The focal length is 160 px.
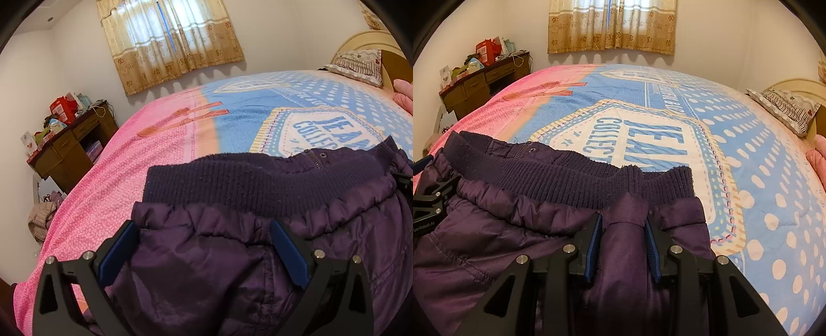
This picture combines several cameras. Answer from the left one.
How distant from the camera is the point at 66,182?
1.050 meters

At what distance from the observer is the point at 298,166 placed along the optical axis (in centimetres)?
14.5

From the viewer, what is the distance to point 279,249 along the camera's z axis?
0.089m

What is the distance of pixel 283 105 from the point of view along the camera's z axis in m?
0.377

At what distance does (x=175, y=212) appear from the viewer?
0.131 meters

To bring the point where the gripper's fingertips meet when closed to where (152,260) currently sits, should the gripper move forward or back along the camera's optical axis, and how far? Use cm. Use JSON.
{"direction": "back", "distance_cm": 3.3}

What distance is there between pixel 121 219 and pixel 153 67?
6.046 feet

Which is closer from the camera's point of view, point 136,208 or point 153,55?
point 136,208

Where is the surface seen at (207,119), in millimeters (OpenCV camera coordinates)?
(15, -159, 418)

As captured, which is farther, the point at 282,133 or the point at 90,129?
the point at 90,129

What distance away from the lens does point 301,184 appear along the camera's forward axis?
12.5 centimetres

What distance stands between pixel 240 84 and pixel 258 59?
1265mm

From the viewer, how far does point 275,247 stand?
0.096m

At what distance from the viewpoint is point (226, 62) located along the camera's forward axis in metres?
1.438

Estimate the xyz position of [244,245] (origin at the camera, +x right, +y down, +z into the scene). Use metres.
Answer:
(0.032, 0.051, 0.108)

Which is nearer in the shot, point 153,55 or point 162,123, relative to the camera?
point 162,123

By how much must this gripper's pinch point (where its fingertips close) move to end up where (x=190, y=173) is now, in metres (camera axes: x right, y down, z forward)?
(-0.010, -0.038, 0.013)

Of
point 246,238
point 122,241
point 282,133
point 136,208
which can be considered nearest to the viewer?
point 122,241

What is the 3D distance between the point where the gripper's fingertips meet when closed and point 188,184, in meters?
0.032

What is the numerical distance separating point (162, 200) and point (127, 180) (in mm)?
174

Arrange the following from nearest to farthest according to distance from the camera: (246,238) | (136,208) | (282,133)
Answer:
(246,238)
(136,208)
(282,133)

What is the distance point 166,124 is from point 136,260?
1.448ft

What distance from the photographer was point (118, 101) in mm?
1678

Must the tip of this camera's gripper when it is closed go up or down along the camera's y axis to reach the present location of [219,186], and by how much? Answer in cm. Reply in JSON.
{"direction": "up", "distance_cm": 2.7}

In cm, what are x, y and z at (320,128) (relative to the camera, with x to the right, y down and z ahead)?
(24.8, -10.1, 25.3)

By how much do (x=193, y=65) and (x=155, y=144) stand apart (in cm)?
157.7

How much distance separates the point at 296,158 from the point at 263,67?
197.4cm
